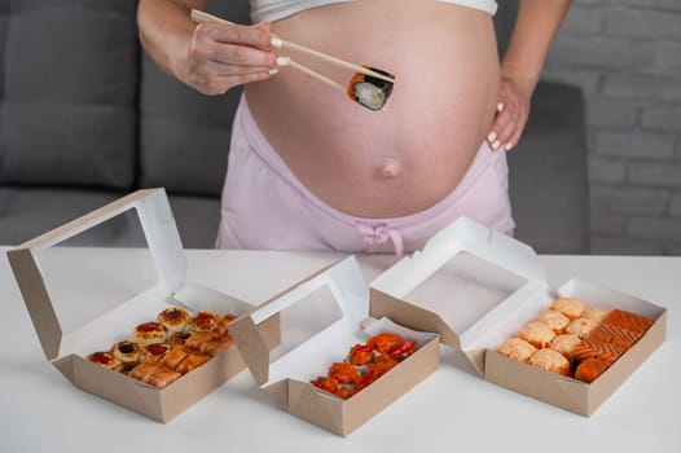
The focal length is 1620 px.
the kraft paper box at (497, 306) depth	1710 millimeters
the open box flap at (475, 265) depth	1827 millimeters
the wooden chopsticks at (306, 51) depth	1601 millimeters
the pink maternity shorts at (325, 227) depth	1877 millimeters
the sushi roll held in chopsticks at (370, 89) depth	1649 millimeters
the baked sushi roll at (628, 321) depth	1657 millimeters
